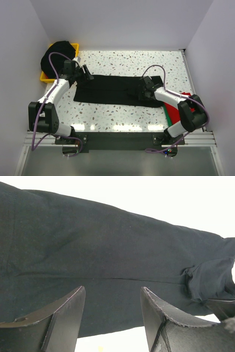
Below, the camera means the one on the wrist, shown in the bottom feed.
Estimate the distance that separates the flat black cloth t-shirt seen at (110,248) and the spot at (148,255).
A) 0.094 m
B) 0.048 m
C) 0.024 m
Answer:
A
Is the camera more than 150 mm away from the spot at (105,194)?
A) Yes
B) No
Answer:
A
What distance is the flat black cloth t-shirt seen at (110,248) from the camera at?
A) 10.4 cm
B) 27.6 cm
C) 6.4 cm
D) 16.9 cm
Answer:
B
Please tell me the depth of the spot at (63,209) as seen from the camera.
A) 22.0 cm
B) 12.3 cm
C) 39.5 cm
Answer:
A
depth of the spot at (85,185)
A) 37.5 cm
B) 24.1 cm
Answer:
B
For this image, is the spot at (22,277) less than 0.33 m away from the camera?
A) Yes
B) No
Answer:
A
